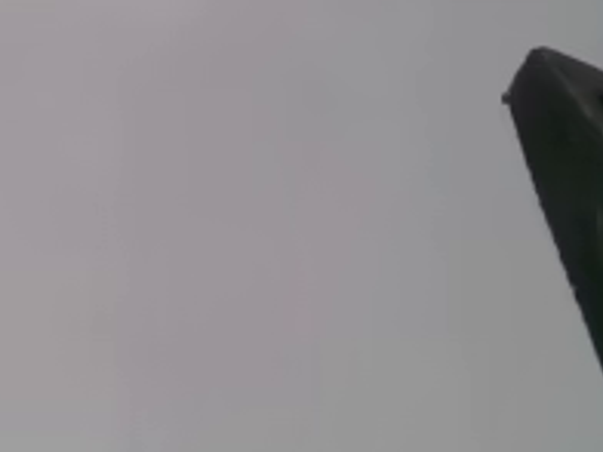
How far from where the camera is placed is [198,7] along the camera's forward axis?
436 millimetres

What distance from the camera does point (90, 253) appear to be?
324 mm

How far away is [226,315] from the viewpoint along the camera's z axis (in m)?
0.320

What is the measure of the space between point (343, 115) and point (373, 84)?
0.025 metres

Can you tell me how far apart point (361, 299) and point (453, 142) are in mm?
93

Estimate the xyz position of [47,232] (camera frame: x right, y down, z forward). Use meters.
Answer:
(-0.084, 0.003, 0.327)

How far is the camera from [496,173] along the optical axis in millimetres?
392

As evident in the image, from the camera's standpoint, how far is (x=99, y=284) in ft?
1.037

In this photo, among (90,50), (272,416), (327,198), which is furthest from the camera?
(90,50)

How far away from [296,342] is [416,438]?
4.3cm

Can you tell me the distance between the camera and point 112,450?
0.278 metres

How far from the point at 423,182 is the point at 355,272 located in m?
0.055

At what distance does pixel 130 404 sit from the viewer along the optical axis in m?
0.290

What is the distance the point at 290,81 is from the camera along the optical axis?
409mm

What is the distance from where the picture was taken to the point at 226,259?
1.099 feet

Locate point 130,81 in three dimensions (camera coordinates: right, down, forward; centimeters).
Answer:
(-6.7, -5.7, 39.0)

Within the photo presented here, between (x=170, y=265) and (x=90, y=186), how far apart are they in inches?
1.73

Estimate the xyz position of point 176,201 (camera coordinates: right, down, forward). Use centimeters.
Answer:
(-4.3, -0.8, 35.0)

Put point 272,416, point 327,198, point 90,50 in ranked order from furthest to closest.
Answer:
point 90,50, point 327,198, point 272,416

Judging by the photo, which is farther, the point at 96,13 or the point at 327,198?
the point at 96,13

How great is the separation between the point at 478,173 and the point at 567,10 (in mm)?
135

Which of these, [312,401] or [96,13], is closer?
[312,401]

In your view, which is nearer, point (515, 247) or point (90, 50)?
point (515, 247)
